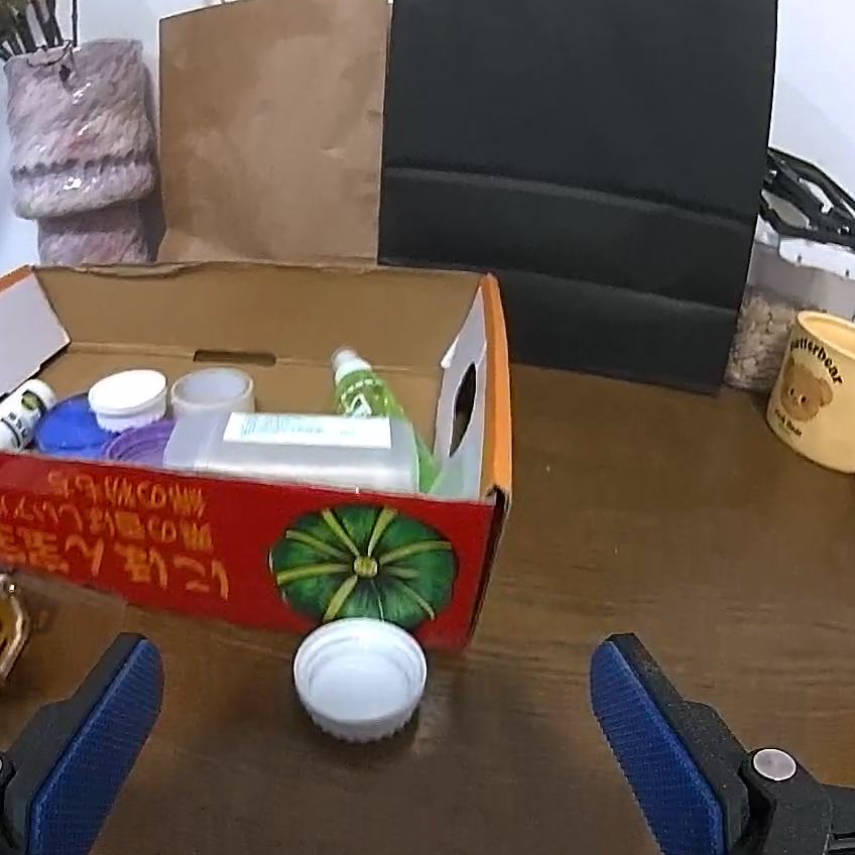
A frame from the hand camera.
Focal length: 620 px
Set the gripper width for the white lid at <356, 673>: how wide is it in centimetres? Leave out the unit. 3.9
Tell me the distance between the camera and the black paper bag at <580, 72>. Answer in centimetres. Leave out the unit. 31.0
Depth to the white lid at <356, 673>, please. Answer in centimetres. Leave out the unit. 18.3
